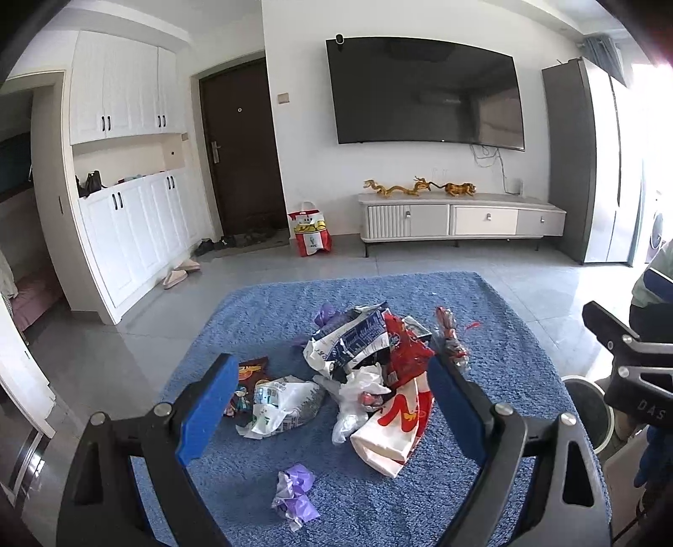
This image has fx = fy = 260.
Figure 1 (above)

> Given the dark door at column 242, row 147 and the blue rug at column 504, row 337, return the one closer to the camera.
the blue rug
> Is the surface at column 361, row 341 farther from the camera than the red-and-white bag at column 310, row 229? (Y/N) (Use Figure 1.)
N
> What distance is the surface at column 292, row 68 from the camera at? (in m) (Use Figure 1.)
~1.47 meters
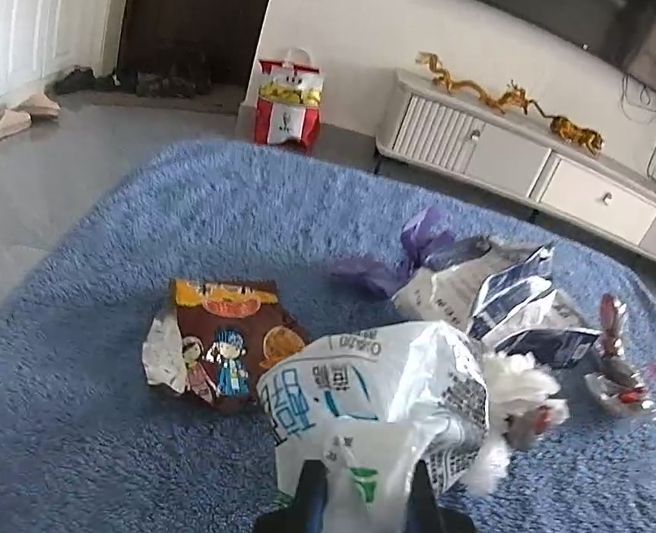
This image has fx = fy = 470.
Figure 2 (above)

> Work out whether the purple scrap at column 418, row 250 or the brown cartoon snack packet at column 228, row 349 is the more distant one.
the purple scrap
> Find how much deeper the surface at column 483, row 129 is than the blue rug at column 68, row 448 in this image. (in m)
~1.45 meters
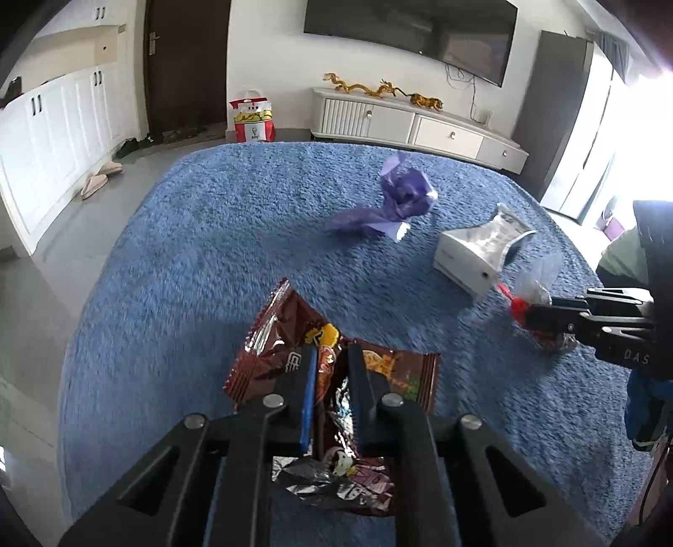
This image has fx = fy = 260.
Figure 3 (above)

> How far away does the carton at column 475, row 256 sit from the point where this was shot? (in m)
~0.16 meters
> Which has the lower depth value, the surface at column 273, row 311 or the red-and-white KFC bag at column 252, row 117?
the surface at column 273, row 311
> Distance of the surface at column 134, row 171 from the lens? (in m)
~1.27 meters
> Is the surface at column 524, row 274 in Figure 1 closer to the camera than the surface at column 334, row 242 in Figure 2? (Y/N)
N
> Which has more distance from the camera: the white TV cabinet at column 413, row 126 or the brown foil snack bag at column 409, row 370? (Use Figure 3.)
the white TV cabinet
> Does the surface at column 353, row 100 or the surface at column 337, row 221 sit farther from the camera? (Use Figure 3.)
the surface at column 353, row 100
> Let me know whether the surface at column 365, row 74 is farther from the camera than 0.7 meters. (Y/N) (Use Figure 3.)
Y
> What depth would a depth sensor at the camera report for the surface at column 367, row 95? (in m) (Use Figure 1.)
~1.48 meters
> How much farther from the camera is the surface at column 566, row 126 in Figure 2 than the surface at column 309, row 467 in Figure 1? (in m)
1.49 meters
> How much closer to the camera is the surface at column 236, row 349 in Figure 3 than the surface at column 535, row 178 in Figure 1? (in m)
1.50 meters
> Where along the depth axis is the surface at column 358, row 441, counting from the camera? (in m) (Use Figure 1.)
~0.22 meters
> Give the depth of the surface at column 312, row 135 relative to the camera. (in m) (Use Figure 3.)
~1.50 meters
